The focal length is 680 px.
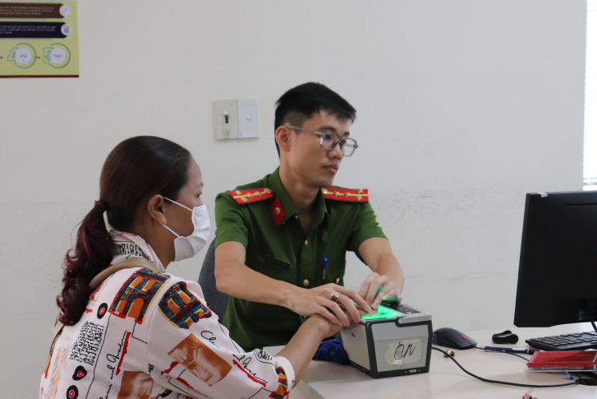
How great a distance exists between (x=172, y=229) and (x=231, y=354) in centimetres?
31

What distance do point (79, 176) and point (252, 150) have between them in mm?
659

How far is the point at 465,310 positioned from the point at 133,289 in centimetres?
203

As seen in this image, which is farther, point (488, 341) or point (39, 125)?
point (39, 125)

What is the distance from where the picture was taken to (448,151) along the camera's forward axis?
2.88m

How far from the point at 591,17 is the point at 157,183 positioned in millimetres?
2525

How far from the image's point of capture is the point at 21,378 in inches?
98.8

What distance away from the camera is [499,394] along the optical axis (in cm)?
141

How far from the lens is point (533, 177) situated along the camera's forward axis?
2995mm

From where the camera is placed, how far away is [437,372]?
5.13 ft

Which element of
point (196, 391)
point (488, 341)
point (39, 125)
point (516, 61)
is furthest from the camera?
point (516, 61)

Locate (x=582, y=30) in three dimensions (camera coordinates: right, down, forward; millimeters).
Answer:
(1241, -736, 2998)

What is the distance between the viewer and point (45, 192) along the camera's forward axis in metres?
2.47

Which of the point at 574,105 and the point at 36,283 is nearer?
the point at 36,283

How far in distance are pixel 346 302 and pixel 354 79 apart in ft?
4.67

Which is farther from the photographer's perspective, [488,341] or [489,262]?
[489,262]

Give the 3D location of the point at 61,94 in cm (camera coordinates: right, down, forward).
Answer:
(-87, -38, 246)

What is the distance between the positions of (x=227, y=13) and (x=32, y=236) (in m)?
1.11

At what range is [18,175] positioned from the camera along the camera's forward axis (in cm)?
245

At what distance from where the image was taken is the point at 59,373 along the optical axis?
125 centimetres

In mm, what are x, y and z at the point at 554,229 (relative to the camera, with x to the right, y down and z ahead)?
(561, 64, 1509)

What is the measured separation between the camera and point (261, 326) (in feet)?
6.59

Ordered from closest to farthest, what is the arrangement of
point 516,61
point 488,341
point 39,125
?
point 488,341 < point 39,125 < point 516,61
